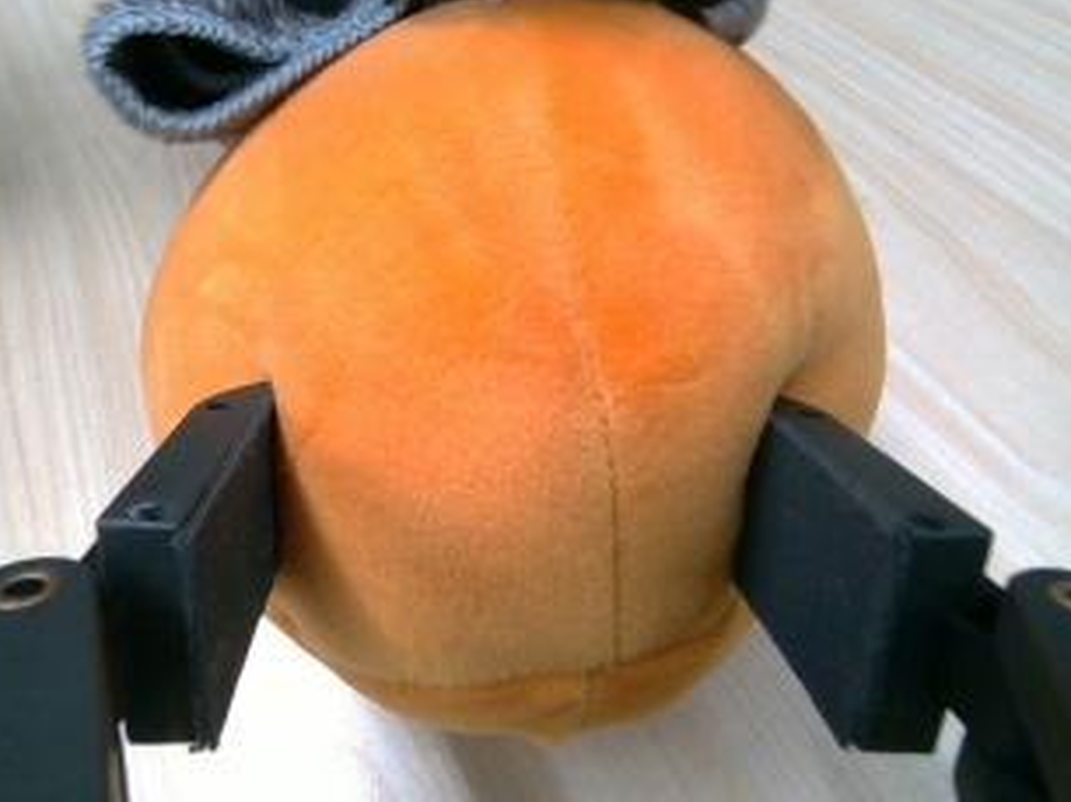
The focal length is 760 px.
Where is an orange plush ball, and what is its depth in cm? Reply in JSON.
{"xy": [526, 330], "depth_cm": 7.8}
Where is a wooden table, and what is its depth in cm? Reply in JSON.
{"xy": [1016, 187], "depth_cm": 21.3}
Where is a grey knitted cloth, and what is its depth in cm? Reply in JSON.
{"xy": [211, 43], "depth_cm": 12.2}
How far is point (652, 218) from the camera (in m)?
0.080
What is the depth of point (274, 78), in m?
0.119
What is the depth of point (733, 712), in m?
0.146
